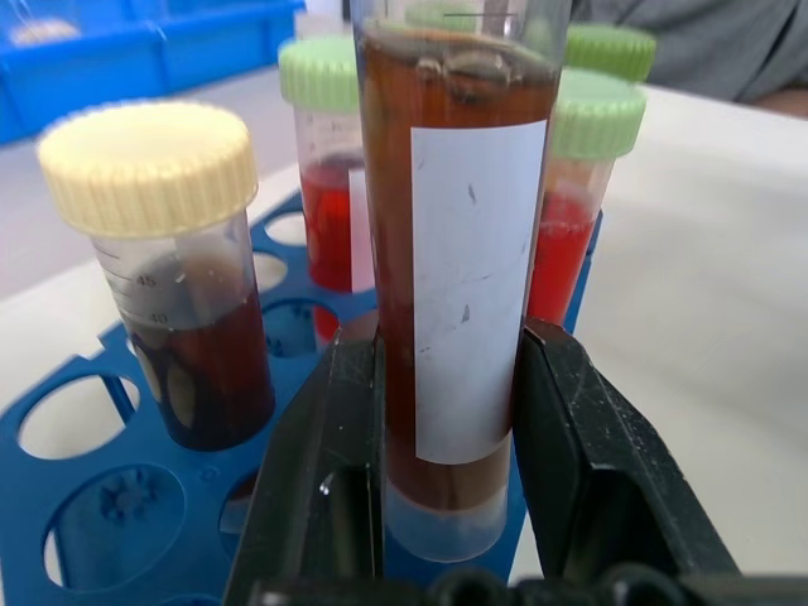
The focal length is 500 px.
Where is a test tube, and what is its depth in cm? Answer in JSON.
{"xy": [155, 179], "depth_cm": 8.2}
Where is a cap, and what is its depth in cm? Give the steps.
Position in the image: (133, 169)
Endpoints: (49, 186), (251, 152)
Apparent size = √((251 - 49)² + (186 - 152)²) = 205 px
Actual size ≈ 3.4 cm
Distance = focal length × actual size / apparent size = 500 × 3.4 / 205 = 8.3 cm
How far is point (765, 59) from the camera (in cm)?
66.9
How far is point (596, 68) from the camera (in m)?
0.17
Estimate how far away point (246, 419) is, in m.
0.12
